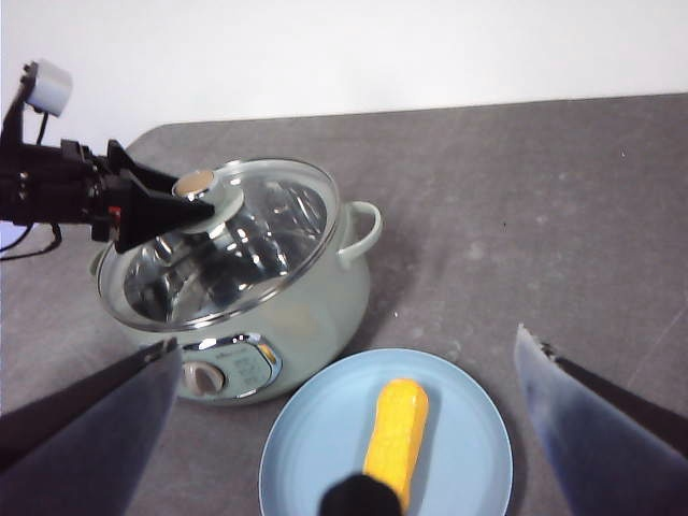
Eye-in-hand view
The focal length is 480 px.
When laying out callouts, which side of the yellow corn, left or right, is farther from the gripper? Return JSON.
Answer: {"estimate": "right"}
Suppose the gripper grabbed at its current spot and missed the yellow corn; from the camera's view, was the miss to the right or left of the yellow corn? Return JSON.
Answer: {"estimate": "left"}
